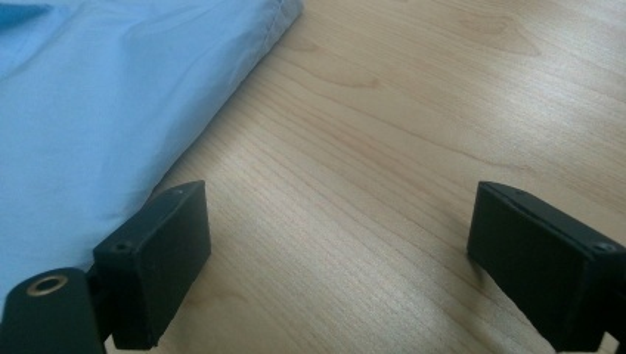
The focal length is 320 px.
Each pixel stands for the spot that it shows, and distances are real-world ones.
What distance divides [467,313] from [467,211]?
0.106ft

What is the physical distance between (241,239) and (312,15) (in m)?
0.115

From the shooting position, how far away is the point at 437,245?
10.1 cm

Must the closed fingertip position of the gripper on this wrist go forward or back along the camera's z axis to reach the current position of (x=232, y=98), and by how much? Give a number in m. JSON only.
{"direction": "forward", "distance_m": 0.019}

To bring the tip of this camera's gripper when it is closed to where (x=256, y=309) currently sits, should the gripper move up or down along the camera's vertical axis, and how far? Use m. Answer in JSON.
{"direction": "down", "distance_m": 0.031}

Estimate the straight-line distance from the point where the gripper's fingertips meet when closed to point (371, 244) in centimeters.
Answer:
2.1

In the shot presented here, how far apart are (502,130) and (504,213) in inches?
2.51

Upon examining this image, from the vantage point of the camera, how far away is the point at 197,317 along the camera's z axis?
3.56 inches

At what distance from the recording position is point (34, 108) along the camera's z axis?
0.343ft

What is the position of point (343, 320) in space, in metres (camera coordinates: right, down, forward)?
(0.009, 0.041, 0.090)

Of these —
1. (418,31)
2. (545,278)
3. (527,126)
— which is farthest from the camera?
(418,31)

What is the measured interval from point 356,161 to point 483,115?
56 millimetres

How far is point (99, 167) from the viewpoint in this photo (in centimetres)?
9.8

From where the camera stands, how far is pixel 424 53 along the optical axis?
14.4 centimetres

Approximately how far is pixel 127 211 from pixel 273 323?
0.178ft

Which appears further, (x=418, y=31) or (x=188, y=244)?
(x=418, y=31)

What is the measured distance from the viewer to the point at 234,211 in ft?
0.349

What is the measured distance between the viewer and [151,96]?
0.353 ft

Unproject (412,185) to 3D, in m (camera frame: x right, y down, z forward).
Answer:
(0.035, 0.003, 0.111)

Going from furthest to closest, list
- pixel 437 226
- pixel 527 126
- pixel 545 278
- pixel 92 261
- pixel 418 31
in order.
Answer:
pixel 418 31, pixel 527 126, pixel 437 226, pixel 92 261, pixel 545 278

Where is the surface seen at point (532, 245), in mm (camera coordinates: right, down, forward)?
(45, 14, 65)

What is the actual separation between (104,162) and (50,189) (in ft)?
0.051

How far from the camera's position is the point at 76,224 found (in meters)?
0.090

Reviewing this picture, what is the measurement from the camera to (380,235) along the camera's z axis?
103 mm

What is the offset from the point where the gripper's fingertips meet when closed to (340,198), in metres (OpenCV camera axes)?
(0.001, 0.001, -0.004)

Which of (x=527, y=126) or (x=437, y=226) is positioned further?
(x=527, y=126)

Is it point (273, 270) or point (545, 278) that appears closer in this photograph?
point (545, 278)
